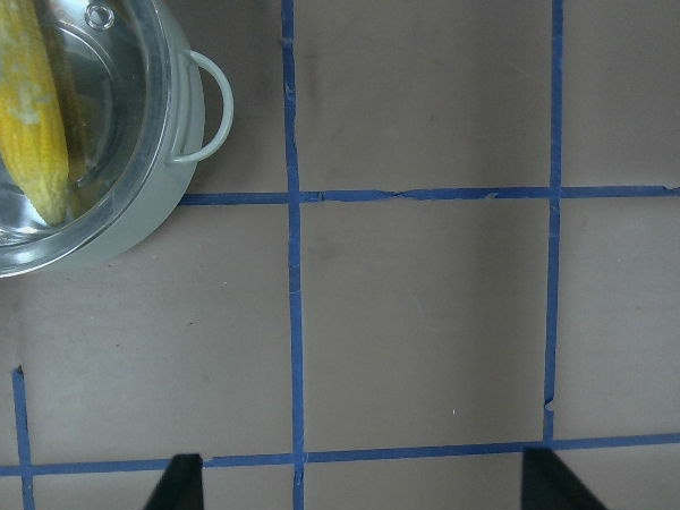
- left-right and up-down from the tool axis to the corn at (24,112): 21 cm to the left, 15 cm up
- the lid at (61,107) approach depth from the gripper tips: 24 cm
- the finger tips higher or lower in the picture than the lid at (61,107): Lower
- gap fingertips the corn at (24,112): 33 cm
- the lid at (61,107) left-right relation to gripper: Left
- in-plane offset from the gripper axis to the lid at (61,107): 20 cm to the left, 16 cm up
